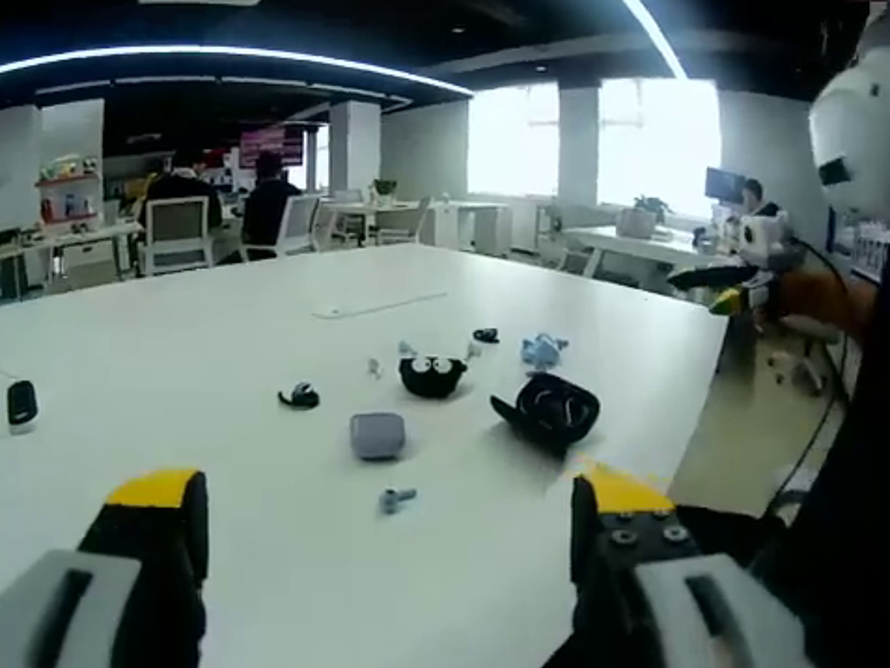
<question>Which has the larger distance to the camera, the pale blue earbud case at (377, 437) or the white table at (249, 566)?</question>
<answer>pale blue earbud case</answer>
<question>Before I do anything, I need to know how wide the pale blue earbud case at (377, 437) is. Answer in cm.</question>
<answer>4.9</answer>
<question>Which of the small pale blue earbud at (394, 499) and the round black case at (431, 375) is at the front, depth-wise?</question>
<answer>small pale blue earbud</answer>
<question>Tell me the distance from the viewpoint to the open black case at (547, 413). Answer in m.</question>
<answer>0.350</answer>
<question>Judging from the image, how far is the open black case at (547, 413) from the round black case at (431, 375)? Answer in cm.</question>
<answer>13.3</answer>
